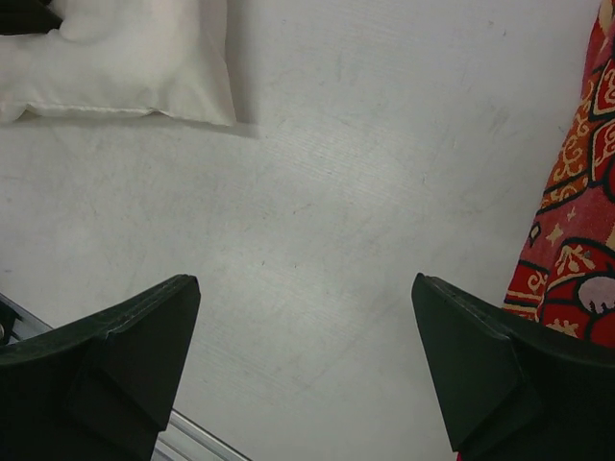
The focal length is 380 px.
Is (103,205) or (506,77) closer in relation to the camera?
(506,77)

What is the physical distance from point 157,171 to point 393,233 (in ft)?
0.978

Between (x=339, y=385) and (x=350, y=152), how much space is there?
9.82 inches

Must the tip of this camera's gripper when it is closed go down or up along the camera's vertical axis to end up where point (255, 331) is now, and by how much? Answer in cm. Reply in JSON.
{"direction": "down", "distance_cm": 9.9}

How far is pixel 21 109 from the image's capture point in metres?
0.503

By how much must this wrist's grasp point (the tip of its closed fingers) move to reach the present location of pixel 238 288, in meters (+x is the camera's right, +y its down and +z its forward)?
(-0.075, 0.050, 0.291)

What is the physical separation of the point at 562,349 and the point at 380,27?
1.269 feet

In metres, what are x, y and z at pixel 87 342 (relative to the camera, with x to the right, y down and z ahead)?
(-0.046, 0.024, 0.079)

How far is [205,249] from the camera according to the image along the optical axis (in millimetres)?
452

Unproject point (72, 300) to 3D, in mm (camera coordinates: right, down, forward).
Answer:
(-323, 98, 519)

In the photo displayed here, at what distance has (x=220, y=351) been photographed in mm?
450

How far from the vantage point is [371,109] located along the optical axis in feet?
1.272

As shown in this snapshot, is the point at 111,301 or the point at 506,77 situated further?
the point at 111,301

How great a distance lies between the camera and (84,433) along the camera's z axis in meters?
0.076

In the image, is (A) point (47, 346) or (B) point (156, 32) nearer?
(A) point (47, 346)

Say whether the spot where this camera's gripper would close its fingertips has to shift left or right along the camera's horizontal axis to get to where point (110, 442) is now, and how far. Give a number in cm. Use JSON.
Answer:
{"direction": "left", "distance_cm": 4.2}

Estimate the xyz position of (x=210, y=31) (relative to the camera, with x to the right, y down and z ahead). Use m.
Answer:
(-0.099, -0.208, 0.394)

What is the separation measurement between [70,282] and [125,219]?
0.428 feet

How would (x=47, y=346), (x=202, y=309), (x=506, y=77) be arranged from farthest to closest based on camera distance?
(x=202, y=309) > (x=506, y=77) > (x=47, y=346)

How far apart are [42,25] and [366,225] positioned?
1.475 ft

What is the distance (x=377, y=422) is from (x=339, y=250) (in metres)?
0.185

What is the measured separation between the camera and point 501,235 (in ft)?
1.160

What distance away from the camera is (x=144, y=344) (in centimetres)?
10.3

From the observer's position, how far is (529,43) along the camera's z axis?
0.342m

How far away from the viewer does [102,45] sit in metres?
0.425

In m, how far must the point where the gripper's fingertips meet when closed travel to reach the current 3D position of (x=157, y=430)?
0.070

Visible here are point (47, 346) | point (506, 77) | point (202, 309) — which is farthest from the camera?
point (202, 309)
